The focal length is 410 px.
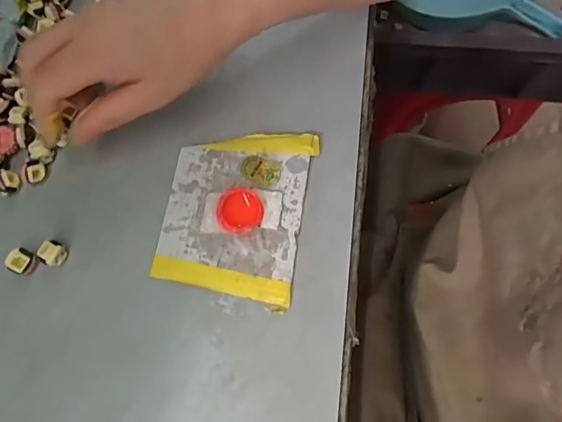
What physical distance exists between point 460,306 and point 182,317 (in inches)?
7.33

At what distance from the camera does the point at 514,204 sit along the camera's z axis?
0.245 m

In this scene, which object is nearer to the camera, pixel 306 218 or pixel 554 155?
pixel 554 155

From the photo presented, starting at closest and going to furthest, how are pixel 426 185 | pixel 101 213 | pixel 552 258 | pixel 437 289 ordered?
pixel 552 258 < pixel 101 213 < pixel 437 289 < pixel 426 185

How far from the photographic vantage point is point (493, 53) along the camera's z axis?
542 mm

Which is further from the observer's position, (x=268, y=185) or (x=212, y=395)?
(x=268, y=185)

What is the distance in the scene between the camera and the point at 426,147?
437 mm

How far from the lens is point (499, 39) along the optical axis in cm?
53.5

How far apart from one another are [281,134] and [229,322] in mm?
129

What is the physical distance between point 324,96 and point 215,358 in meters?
0.191

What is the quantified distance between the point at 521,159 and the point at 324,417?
7.21 inches

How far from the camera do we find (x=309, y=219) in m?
0.271

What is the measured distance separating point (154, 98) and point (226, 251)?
105 millimetres

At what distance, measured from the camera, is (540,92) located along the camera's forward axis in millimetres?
623

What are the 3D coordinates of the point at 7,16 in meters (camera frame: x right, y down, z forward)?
(-0.212, -0.151, 0.302)

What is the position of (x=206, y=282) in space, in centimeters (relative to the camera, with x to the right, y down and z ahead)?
(-4.7, 4.5, 25.9)

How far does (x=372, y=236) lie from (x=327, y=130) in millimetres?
150

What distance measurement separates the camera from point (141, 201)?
0.275 m

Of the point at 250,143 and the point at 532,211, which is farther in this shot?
the point at 250,143

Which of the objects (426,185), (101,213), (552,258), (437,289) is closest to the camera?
(552,258)

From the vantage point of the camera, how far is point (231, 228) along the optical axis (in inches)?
10.37

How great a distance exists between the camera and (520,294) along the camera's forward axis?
242 millimetres

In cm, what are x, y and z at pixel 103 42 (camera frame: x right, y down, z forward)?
(-9.7, -9.1, 21.7)
